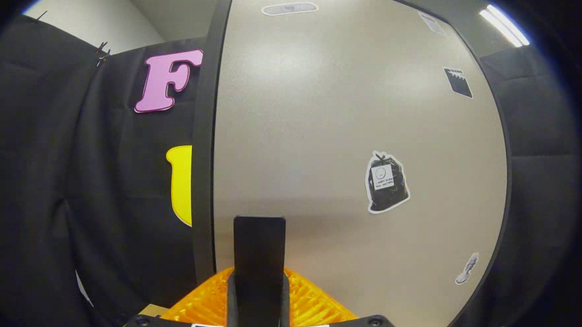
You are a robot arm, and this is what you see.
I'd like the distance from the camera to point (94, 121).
0.474 metres
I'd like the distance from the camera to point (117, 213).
0.491 metres
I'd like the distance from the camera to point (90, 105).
0.465 metres
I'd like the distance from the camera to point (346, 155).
0.164 metres
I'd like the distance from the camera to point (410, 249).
0.165 metres
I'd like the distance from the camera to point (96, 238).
0.429 metres
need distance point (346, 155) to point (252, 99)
0.090 metres
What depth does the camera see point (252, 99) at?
0.160 metres
